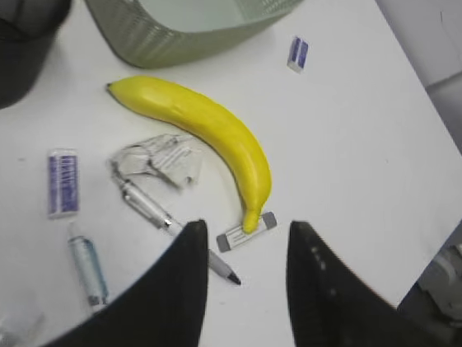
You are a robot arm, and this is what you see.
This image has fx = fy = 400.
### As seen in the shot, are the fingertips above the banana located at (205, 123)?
No.

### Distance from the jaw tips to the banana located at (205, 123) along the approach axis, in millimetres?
Still 254 mm.

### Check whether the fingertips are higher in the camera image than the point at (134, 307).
Yes.

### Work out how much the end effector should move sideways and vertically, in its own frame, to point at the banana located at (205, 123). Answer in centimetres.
You'd move 3.5 cm to the left and 4.2 cm down.

